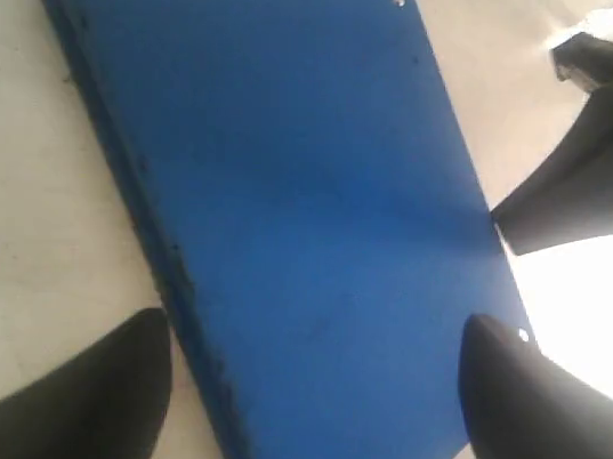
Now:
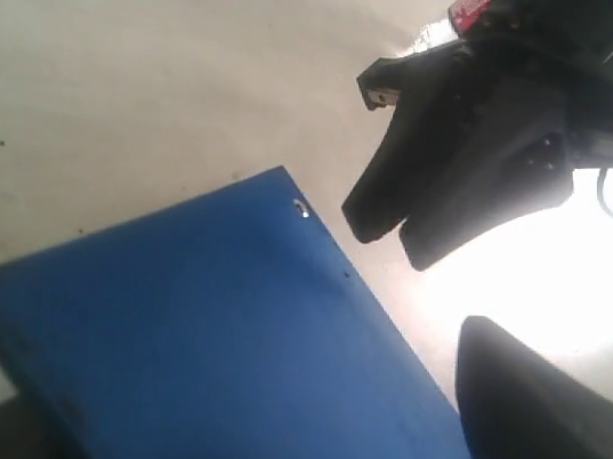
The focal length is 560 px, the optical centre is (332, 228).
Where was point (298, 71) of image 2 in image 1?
[454, 13]
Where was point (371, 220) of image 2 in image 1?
moved
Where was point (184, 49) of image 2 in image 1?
out of view
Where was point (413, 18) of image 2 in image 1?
[585, 1]
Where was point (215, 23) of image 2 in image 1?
out of view
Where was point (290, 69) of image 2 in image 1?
[448, 9]
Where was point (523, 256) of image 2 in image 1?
out of view
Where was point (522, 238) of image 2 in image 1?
out of view
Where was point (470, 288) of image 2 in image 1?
[552, 264]
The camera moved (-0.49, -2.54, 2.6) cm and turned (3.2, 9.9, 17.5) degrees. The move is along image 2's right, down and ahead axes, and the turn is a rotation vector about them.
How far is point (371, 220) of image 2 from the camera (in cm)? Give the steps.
Same point in image 1: it moved, so can't triangulate
Depth by eye: about 20.2 cm
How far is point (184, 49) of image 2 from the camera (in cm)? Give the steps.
Same point in image 1: out of view, so can't triangulate
Depth by eye: about 24.3 cm
